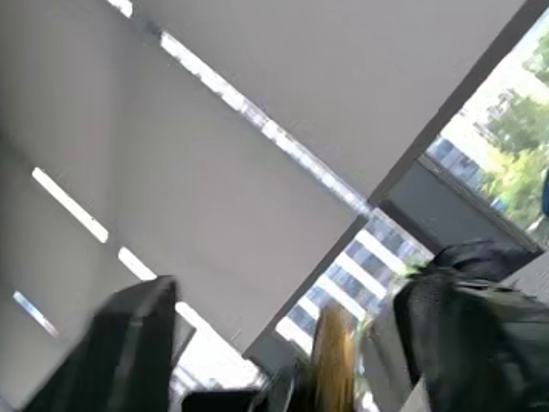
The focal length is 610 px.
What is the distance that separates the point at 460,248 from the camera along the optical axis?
40.90 inches

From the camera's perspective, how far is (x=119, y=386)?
67 mm

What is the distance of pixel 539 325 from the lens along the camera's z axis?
0.078 meters

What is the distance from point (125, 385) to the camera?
0.221ft

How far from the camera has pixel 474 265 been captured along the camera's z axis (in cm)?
100.0

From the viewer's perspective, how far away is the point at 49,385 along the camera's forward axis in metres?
0.068

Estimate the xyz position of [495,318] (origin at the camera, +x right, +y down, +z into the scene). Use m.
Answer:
(0.028, 0.014, 0.078)

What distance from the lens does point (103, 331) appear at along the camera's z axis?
0.248 ft

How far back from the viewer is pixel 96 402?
6.5 cm

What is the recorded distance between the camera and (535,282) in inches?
11.29
